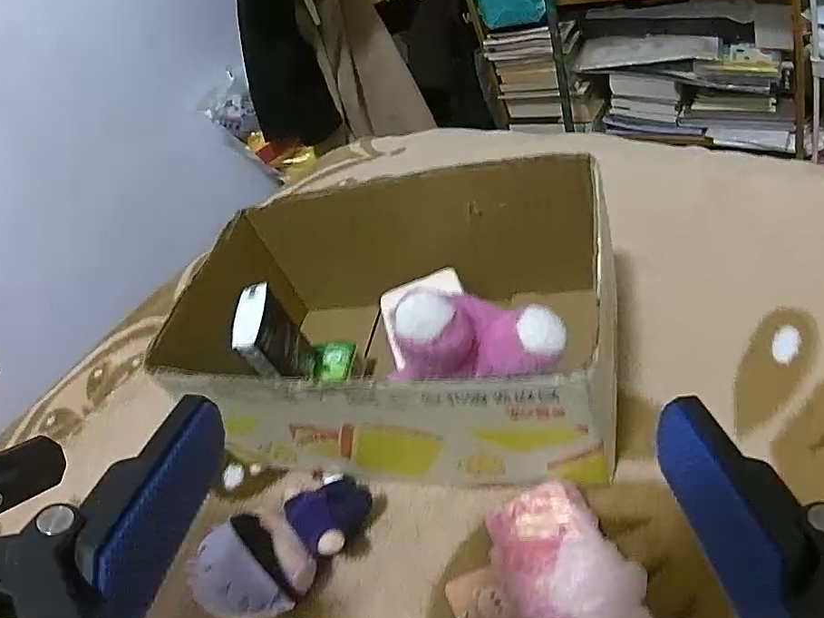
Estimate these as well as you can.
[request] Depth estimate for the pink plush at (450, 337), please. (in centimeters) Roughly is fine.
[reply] 20 cm
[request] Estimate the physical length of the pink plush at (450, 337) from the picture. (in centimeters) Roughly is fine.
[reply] 6 cm
